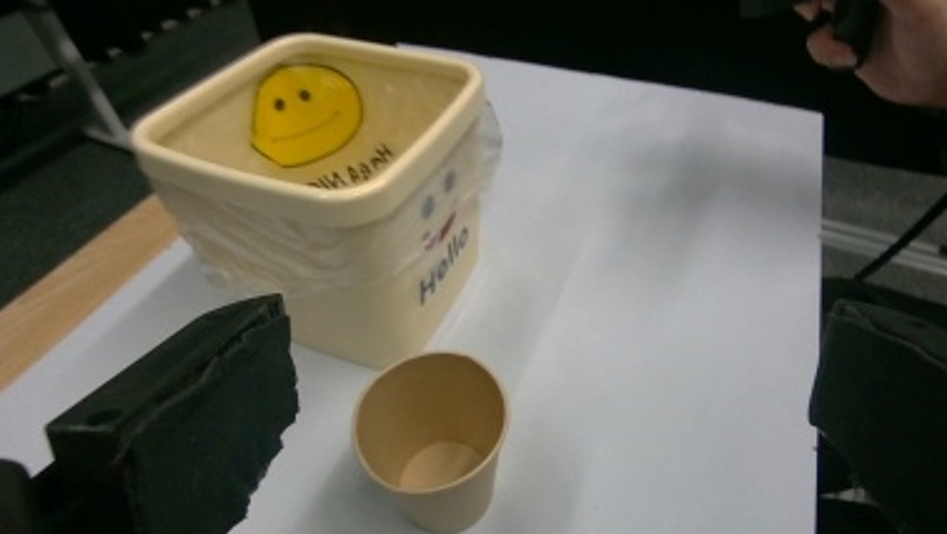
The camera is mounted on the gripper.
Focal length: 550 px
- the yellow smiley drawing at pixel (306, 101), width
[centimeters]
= 7.4
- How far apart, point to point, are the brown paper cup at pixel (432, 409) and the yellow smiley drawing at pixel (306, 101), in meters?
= 0.244
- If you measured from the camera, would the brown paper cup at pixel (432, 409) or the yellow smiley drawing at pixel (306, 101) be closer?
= brown paper cup
